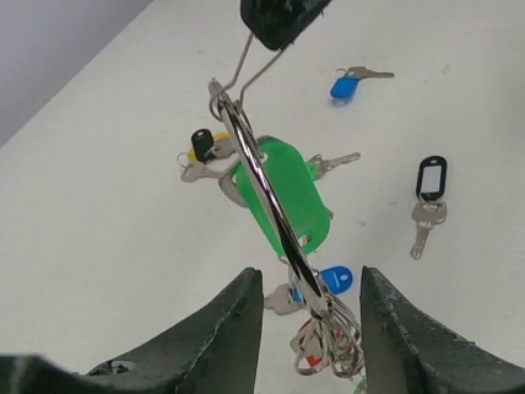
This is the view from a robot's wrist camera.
If the photo were a map with north at the top, would the blue-capped key located at column 348, row 84 be north of the black-tagged key located at column 426, row 197?
Answer: Yes
After spinning the image half a turn, is the blue-capped key located at column 348, row 84 on the right-hand side?
Answer: No
Were the photo reflected across its horizontal midline, where would the blue-capped key located at column 348, row 84 end up, right or left?
Answer: Right
Suppose a grasp at the current spot misses the black-tagged key located at column 426, row 197. Seen from the camera, which side of the empty grasp is the black-tagged key located at column 426, row 197 on, left or right?
Answer: Right
